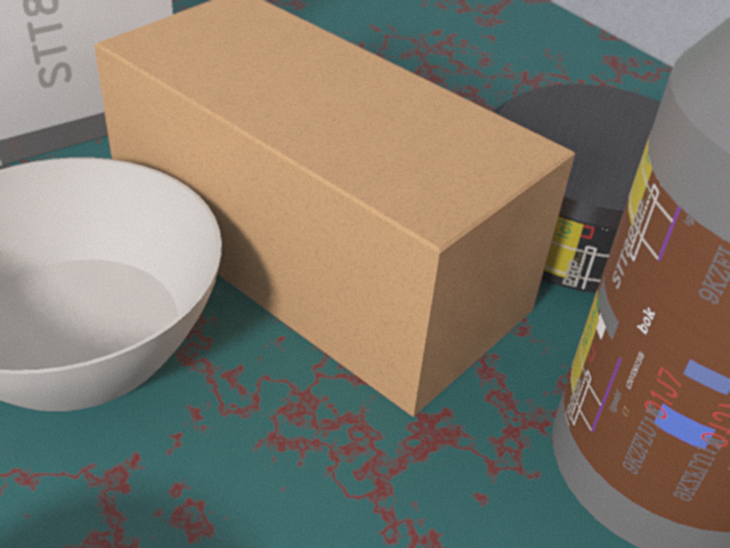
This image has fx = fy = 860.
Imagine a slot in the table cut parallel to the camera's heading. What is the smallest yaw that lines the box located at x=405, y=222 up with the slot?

51°

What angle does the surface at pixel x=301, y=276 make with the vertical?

0°

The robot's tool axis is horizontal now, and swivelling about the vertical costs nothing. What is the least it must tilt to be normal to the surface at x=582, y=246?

0°

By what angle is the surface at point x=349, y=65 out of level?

0°

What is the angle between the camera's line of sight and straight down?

48°

